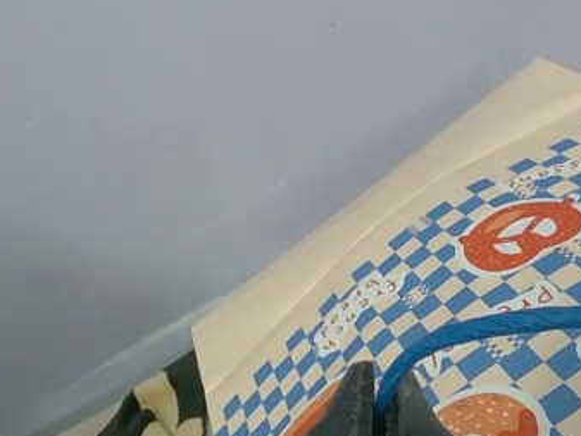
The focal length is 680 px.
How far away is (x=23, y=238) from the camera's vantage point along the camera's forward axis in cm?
51.5

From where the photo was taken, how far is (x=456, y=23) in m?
0.47

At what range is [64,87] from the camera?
1.457 ft

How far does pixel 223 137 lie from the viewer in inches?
19.52

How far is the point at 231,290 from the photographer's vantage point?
0.60 metres

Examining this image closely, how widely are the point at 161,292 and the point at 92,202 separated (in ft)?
0.36

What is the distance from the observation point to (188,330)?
1.988ft

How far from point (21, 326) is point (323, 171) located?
0.911 ft

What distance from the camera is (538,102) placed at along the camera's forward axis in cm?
37.3

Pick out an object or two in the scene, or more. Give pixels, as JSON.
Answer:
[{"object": "blue string handle", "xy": [578, 319]}]

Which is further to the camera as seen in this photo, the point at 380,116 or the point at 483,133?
the point at 380,116

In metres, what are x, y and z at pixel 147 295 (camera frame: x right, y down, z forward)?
(-0.119, 0.066, 0.583)

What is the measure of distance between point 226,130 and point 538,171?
244mm

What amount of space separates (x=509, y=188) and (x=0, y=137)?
32.0cm

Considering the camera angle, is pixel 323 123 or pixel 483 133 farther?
pixel 323 123

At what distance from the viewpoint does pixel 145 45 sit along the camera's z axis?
43.7 cm

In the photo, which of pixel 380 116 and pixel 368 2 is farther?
pixel 380 116

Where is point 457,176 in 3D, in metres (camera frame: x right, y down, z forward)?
(0.086, -0.021, 0.343)
